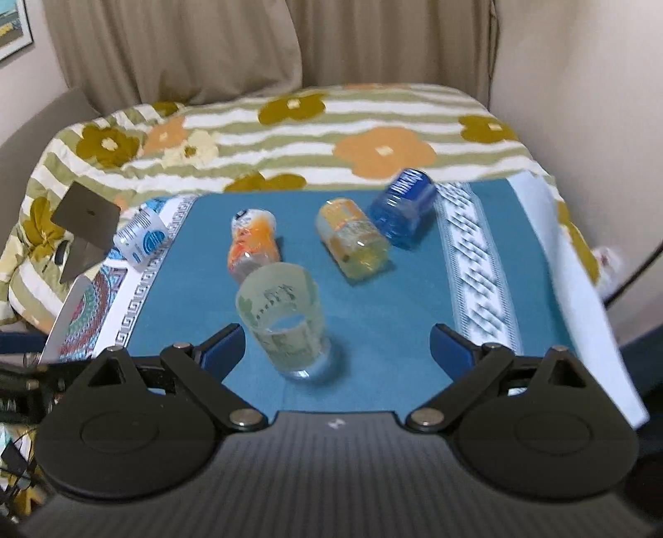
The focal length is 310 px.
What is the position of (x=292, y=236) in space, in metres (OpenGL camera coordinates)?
(-0.057, 0.029, -0.405)

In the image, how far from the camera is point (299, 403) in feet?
0.86

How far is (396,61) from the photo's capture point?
1198 millimetres

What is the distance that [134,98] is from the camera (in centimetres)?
121.4

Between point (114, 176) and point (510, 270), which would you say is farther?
point (114, 176)

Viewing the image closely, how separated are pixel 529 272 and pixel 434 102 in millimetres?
940

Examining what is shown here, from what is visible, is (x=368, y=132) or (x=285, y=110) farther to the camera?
(x=285, y=110)

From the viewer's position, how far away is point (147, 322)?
1.090ft

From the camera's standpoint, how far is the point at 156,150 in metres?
1.03

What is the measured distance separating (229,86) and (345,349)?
142.5 cm

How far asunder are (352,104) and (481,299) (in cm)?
92.1

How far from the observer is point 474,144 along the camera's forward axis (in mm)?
812

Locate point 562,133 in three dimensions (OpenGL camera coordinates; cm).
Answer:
(73.2, 40.1, -74.0)

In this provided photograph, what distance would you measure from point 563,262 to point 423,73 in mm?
1300

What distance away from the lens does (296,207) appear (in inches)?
17.47

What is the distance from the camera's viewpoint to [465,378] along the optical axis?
7.1 centimetres

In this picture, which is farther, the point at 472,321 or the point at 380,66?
the point at 380,66

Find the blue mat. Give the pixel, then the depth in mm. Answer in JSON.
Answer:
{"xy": [393, 298], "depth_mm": 330}
